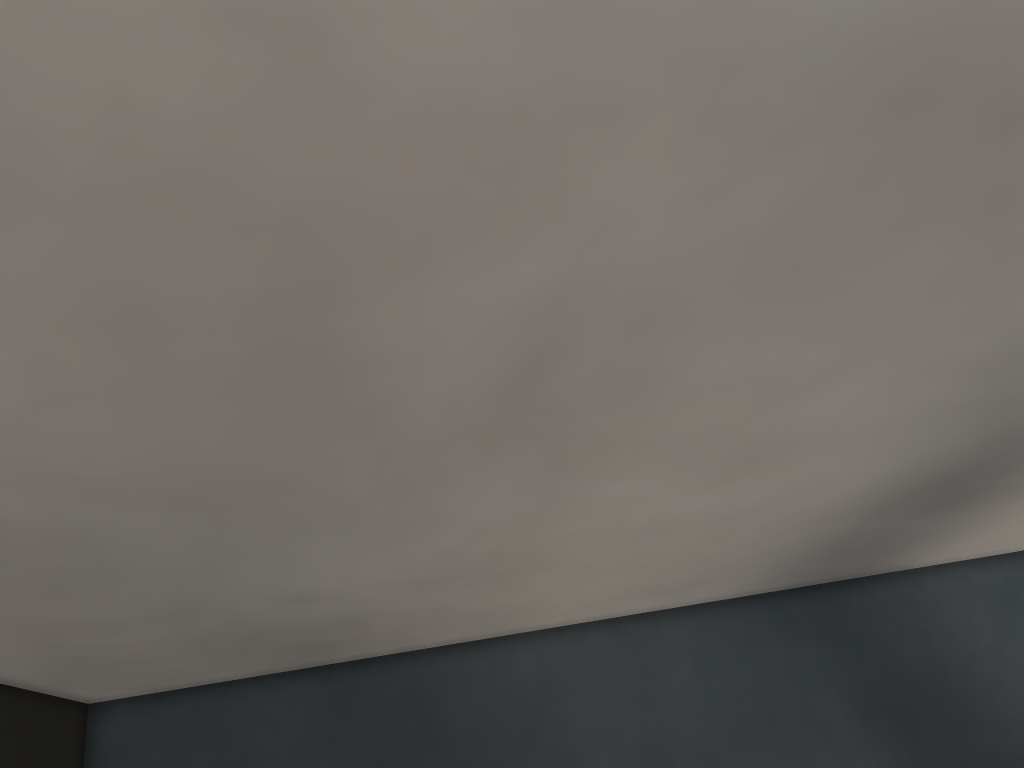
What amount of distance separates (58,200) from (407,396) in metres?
0.28

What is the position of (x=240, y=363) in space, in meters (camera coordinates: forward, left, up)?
(0.507, 0.175, 0.013)

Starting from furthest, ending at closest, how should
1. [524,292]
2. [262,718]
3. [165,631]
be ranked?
[262,718] > [165,631] > [524,292]

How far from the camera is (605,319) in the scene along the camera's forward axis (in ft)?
1.75

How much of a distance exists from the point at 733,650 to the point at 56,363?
1369mm

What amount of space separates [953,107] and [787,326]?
0.21 m

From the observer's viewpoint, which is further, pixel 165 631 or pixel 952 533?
pixel 952 533

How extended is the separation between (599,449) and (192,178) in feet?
1.54

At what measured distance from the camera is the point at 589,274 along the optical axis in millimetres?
481

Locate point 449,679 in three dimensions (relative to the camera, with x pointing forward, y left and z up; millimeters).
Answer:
(1486, 118, -560)

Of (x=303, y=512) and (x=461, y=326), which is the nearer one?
(x=461, y=326)

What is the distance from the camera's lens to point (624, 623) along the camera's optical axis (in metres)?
1.54

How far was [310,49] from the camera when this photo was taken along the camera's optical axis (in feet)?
1.02

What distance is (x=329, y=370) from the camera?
1.747 ft

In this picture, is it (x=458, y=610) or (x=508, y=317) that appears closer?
(x=508, y=317)

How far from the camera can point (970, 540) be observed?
143.8 cm

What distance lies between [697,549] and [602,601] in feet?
0.95

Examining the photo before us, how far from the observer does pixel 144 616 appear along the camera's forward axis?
995 mm

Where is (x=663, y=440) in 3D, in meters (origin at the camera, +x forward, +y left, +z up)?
(0.747, -0.144, -0.054)

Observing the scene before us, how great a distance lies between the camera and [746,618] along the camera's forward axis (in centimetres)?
155.1

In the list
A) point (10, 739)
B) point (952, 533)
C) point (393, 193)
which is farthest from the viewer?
point (952, 533)

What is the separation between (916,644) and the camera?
153.4 cm

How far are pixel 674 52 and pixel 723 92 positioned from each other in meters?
0.04
